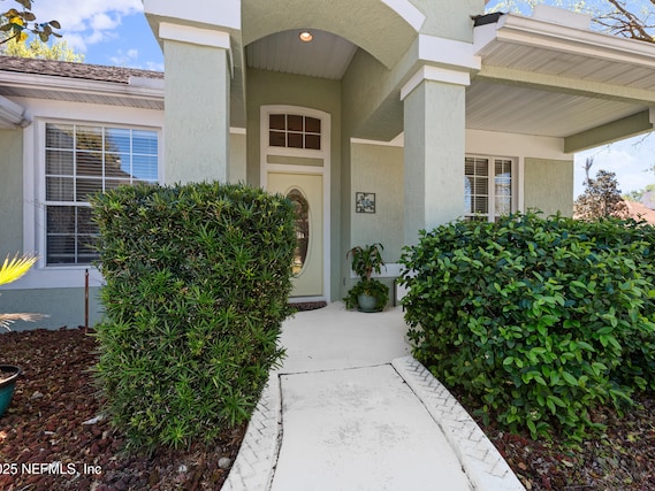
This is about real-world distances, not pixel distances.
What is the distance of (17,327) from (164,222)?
4.24m

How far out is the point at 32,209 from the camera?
4659 mm

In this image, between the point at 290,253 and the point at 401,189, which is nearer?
the point at 290,253

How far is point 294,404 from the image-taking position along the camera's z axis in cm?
247

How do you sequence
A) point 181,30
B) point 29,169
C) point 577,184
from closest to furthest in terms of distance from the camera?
point 181,30 → point 29,169 → point 577,184

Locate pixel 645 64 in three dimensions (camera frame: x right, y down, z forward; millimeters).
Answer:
(3729, -2118, 3772)

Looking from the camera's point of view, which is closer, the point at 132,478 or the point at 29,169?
the point at 132,478

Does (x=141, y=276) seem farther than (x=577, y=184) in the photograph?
No

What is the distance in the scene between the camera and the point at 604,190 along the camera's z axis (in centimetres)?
960

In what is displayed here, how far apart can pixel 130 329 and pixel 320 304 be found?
4432mm

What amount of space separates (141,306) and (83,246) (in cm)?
372

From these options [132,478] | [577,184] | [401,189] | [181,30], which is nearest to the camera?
[132,478]

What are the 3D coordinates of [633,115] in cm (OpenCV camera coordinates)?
(546, -231, 574)

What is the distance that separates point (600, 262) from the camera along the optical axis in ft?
7.11

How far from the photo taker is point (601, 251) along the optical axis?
2485 mm

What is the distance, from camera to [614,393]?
2.18m

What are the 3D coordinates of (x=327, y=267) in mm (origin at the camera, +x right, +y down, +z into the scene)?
(14, 415, 6406)

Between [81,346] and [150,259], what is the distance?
2.66 m

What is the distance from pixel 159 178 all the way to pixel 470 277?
4489mm

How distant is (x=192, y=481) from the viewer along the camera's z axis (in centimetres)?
184

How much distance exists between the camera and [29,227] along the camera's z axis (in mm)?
4641

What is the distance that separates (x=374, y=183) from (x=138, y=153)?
12.0ft

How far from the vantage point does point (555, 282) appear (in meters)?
2.12
